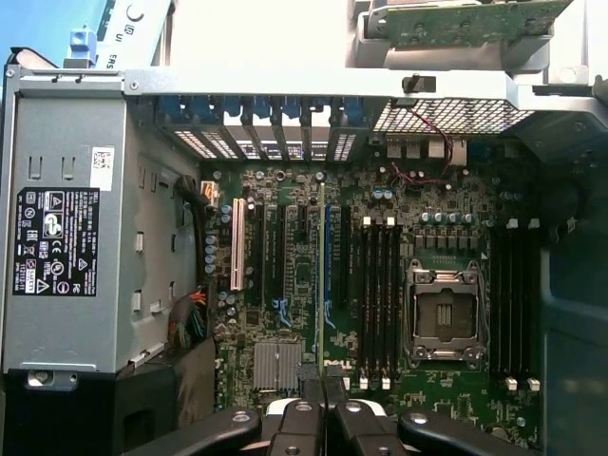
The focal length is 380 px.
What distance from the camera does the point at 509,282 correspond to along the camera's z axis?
1.165 ft

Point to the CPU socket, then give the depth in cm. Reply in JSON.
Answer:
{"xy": [444, 314], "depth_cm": 35.5}

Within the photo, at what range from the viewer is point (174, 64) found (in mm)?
387

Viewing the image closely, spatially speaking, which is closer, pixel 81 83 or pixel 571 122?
pixel 81 83

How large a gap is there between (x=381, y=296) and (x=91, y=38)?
30.3 centimetres

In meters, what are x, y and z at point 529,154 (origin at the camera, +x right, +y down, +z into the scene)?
(0.221, -0.076, 0.362)

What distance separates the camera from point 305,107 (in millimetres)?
258

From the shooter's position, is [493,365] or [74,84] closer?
[74,84]

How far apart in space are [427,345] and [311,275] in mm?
128

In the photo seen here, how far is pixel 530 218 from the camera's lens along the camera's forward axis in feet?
1.172

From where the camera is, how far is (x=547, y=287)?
0.350m

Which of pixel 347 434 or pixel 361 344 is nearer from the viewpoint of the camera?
pixel 347 434

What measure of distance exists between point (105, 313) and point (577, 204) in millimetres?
361

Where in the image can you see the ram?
(323, 275)

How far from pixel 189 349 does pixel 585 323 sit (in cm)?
31.6

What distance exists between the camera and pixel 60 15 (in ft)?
1.206

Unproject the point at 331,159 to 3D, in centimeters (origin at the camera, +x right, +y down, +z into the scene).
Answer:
(2.6, -6.9, 35.1)

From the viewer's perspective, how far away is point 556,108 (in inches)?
9.02

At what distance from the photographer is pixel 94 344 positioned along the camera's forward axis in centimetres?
21.6
